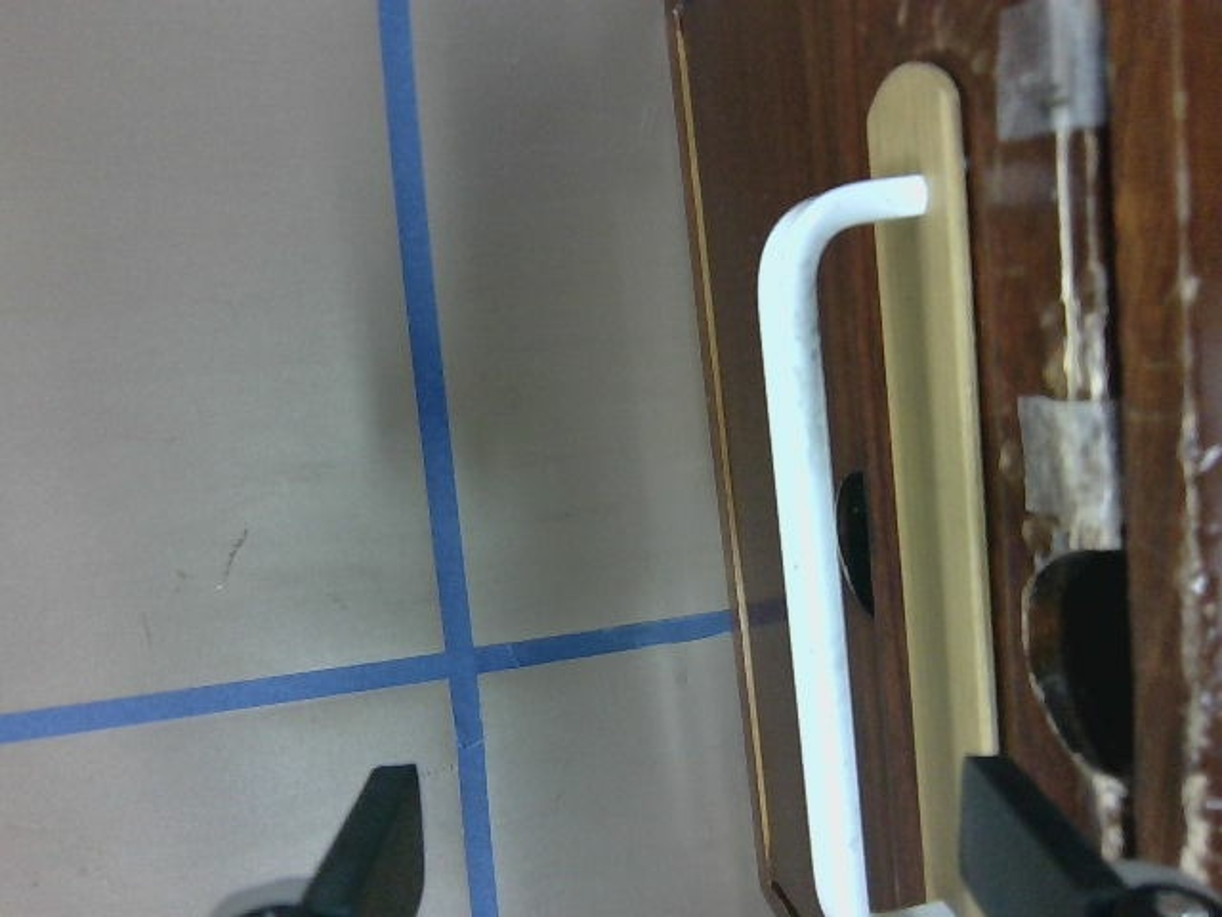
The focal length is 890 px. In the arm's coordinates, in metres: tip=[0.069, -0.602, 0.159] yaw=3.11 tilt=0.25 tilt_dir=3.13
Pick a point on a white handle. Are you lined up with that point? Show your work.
White handle: pixel (795, 247)
Spot straight below the gripper: (541, 573)
Error right in the picture ≈ 0.025 m
Error up in the picture ≈ 0.096 m
Picture right, in the arm's axes = (cos(yaw), sin(yaw)) = (cos(3.11), sin(3.11)) = (-1.000, 0.032)
Picture up, in the arm's axes = (-sin(yaw), cos(yaw)) = (-0.032, -1.000)
Move = error right × picture right + error up × picture up = 0.025 × (-1.000, 0.032) + 0.096 × (-0.032, -1.000) = (-0.028, -0.095) m
New position = tip + move = (0.069, -0.602) + (-0.028, -0.095) = (0.041, -0.697) m
Length of the move = √((-0.028)² + (-0.095)²) = 0.099 m
Lined up (within 0.02 m)? 0.099 ≥ 0.02, so no
